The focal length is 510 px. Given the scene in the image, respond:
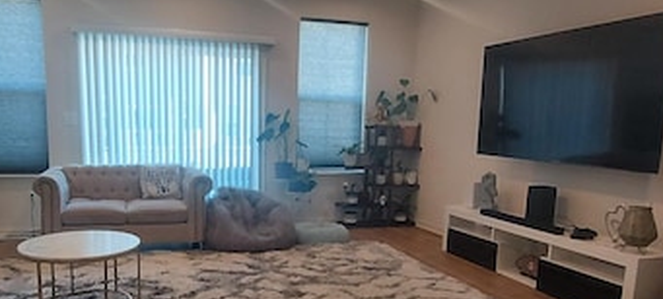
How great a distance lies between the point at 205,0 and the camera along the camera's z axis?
5.45 meters

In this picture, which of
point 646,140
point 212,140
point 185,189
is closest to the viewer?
point 646,140

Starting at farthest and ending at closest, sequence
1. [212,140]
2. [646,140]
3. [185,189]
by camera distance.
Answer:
[212,140]
[185,189]
[646,140]

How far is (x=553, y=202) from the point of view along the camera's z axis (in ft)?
13.8

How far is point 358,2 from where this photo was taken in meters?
6.10

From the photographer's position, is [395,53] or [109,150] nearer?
[109,150]

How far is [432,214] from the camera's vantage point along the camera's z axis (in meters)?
5.94

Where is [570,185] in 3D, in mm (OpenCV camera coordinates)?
(1888, 308, 4323)

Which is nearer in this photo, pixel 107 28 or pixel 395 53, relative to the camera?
pixel 107 28

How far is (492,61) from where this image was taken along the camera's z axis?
482 cm

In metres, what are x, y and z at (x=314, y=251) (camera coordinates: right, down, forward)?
(-0.18, 0.94, 4.65)

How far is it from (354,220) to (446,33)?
7.50ft

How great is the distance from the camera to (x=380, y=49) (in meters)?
6.21

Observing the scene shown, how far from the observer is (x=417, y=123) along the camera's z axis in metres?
6.22

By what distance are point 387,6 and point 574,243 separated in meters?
3.62

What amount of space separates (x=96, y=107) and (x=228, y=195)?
5.54ft

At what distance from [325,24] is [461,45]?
60.0 inches

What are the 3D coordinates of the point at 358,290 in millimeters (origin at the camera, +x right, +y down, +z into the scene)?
(182, 1013, 3624)

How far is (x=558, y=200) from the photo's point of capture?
442cm

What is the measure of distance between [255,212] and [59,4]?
9.16 ft

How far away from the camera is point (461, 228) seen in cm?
479

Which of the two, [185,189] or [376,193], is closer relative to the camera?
[185,189]

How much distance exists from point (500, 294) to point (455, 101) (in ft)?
7.89
